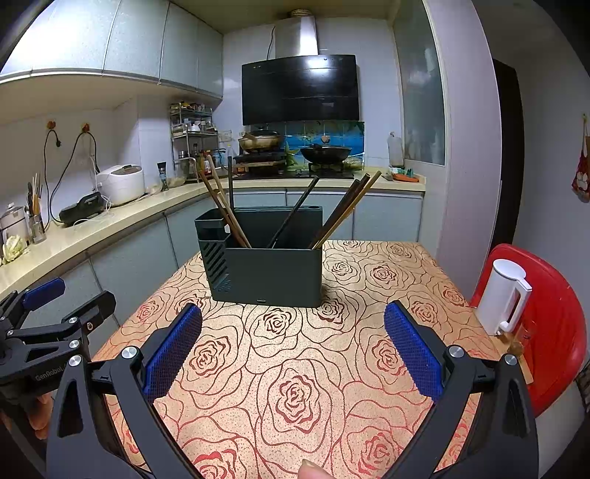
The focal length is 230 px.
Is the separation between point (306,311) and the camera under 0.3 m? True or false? false
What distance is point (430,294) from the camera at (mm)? 385 mm
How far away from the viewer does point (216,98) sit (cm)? 147.5 cm
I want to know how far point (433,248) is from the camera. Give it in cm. 91.8 cm
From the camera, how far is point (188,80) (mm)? 1104 mm
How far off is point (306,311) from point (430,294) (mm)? 253 mm
